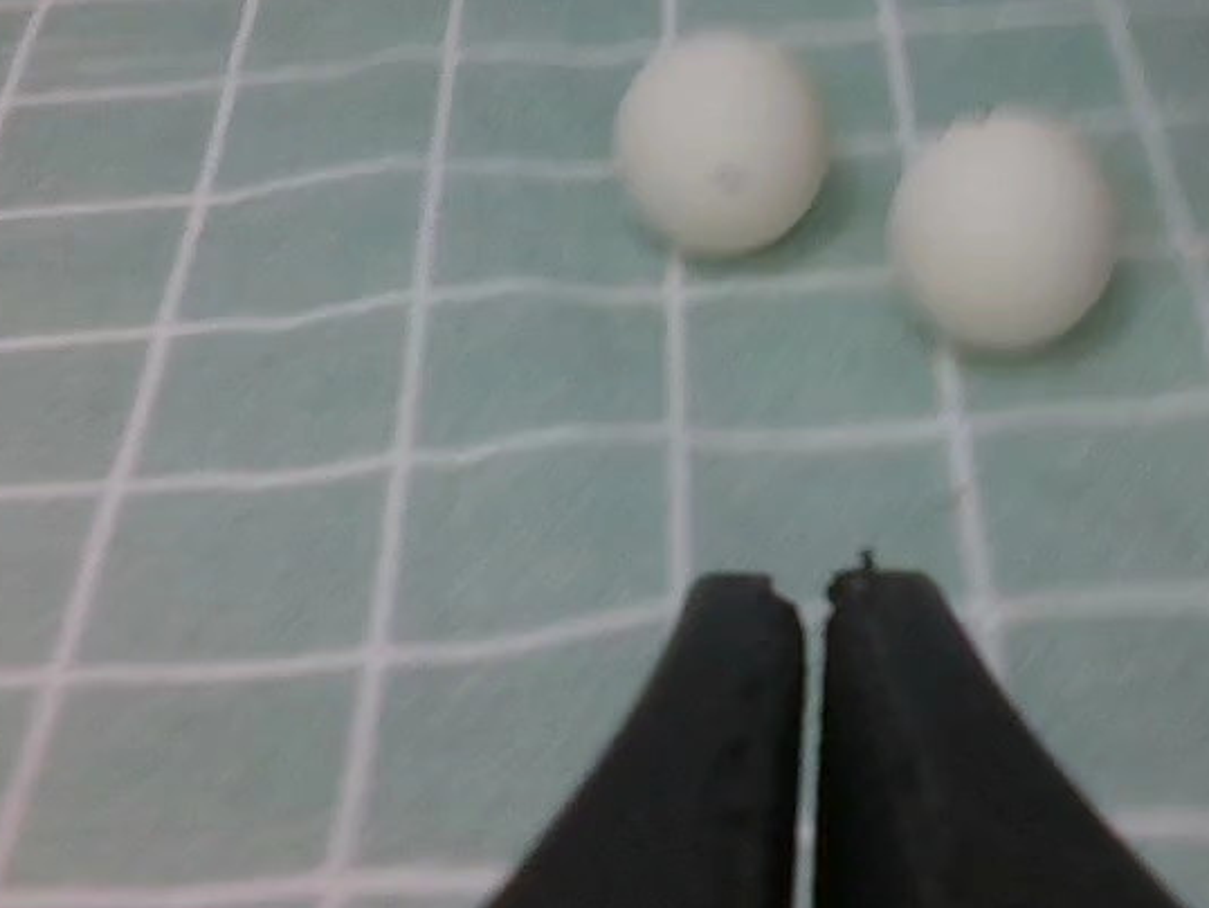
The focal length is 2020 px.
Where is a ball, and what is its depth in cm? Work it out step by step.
Location: (722, 126)
Opposite edges: (721, 34), (721, 255)
Size in pixels = 255 - 34 = 221 px
Actual size: about 4.1 cm
Depth = focal length * actual size / size in pixels = 2020 * 4.1 / 221 = 37.5 cm
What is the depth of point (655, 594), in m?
0.320
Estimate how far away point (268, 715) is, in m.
0.305
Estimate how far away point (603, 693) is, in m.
0.306
